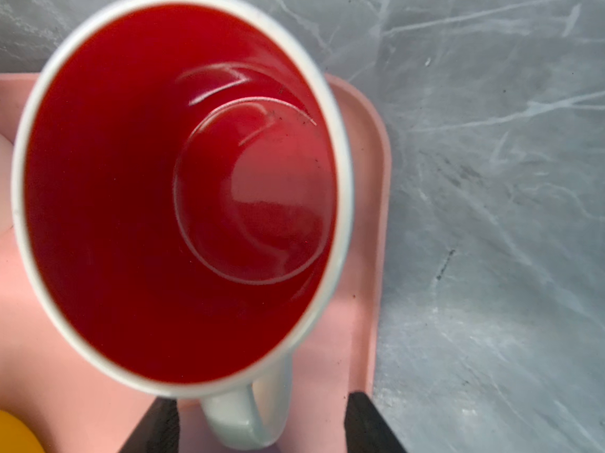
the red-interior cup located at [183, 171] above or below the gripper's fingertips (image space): Above.
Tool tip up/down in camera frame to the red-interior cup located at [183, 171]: Up.
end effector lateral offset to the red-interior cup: 3.4 cm left.
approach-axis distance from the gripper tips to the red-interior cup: 8.1 cm.
